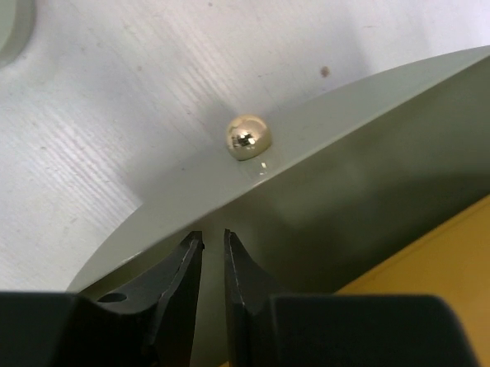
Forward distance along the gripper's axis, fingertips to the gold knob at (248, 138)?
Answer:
0.040 metres
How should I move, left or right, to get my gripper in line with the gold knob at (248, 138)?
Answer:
right
